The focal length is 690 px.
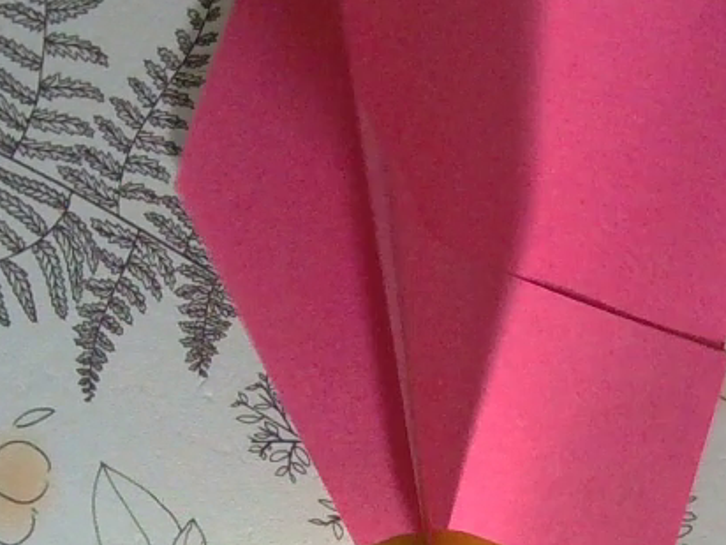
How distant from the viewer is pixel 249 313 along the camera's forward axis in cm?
11.6

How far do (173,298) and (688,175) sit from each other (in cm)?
8.7

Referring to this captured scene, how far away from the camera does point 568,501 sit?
0.349 feet

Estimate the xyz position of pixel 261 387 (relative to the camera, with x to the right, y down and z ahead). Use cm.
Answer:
(-1.7, 1.9, 11.5)

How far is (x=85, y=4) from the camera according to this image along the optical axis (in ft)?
0.402

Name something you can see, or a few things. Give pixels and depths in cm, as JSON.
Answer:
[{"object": "paper plane", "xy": [559, 184], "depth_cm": 10.9}]

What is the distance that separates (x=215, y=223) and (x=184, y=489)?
0.145ft

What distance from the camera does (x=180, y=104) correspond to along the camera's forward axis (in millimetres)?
120

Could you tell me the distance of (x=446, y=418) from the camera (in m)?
0.110

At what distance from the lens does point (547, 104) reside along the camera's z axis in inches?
4.34

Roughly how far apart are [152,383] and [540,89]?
0.262 ft

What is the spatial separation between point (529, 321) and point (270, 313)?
42 mm

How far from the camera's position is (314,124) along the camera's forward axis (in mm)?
117

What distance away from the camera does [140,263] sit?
0.118m

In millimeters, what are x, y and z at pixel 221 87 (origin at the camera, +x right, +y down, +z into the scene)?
(-24, -31, 119)
